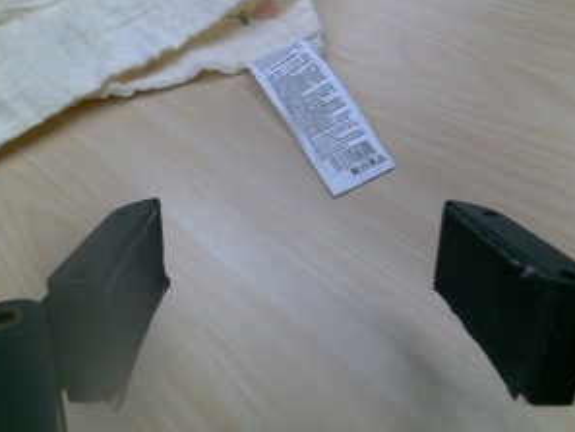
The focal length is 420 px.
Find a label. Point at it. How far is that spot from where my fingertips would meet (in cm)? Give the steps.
Where the fingertips would meet: at (295, 223), depth ≈ 11.2 cm
Label: at (322, 113), depth ≈ 17.9 cm
Ahead = object depth − fingertip depth = 17.9 − 11.2 = 6.7 cm
Right of the fingertips ≈ 1.7 cm
Down from the fingertips ≈ -4.3 cm
Distance = √(ahead² + right² + down²) = √(6.7² + 1.7² + (-4.3)²) = 8.1 cm
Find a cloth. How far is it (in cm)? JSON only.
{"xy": [47, 33], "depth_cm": 26.2}
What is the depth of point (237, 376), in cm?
12.8
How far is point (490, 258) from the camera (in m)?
0.077
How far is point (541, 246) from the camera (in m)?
0.074
